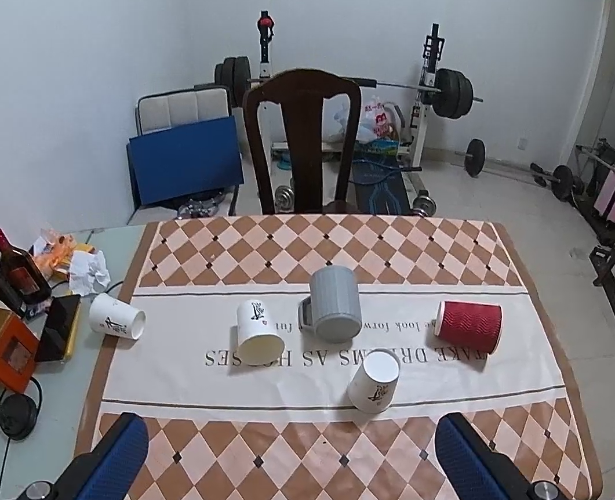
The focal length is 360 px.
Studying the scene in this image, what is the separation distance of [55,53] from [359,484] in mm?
1254

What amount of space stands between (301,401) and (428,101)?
2079mm

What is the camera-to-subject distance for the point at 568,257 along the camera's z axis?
1.881m

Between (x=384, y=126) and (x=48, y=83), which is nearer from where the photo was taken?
(x=48, y=83)

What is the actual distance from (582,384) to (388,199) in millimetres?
1415

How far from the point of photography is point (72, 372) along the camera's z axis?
470 millimetres

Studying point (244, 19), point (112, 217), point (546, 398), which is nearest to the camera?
point (546, 398)

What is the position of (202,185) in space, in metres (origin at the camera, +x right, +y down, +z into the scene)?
(-0.426, -0.273, 1.407)

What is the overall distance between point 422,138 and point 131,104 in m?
1.789

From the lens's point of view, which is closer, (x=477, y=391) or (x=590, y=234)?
(x=477, y=391)

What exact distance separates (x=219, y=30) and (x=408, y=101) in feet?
4.394

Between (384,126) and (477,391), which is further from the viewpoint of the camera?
(384,126)

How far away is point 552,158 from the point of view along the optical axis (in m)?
2.527

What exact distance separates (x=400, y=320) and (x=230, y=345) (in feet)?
0.936

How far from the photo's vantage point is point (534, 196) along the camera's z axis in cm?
240.7

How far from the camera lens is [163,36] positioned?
1.548 meters

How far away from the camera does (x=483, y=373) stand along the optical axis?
1.622 ft

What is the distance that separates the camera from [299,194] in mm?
1346

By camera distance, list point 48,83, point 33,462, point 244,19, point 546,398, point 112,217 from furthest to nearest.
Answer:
point 244,19 → point 112,217 → point 48,83 → point 546,398 → point 33,462

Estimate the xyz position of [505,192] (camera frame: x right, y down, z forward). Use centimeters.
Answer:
(148.8, -48.4, 237.9)

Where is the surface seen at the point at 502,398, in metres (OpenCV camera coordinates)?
(0.311, 0.218, 0.461)

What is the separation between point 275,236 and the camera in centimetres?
74.0

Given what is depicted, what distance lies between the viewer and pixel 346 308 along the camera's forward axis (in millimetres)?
518
